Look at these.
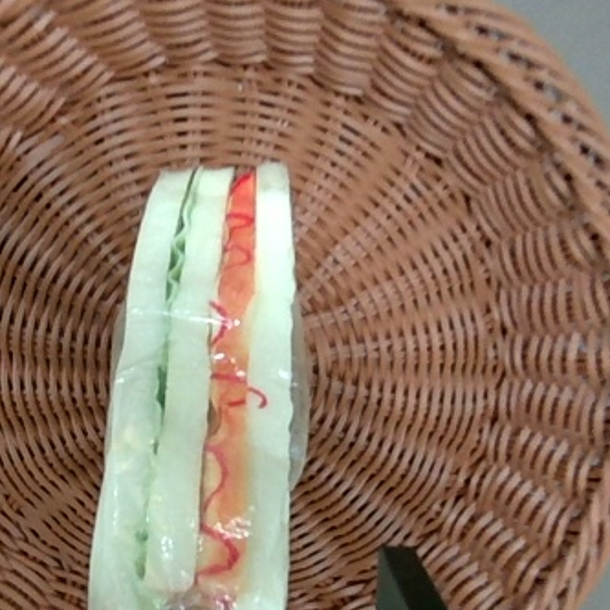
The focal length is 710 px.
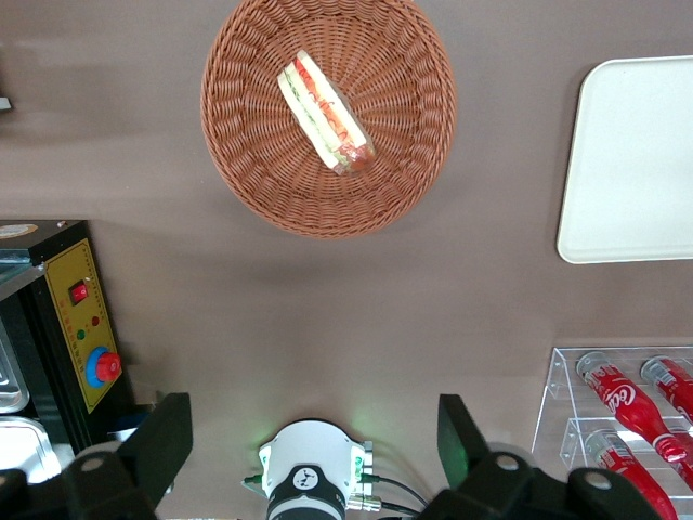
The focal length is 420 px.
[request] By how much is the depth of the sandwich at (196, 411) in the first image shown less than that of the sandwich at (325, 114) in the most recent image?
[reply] 25 cm
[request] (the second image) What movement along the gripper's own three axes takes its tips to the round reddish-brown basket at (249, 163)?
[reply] 11 cm left, 12 cm up, 40 cm forward
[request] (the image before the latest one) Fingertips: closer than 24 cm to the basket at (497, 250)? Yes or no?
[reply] yes
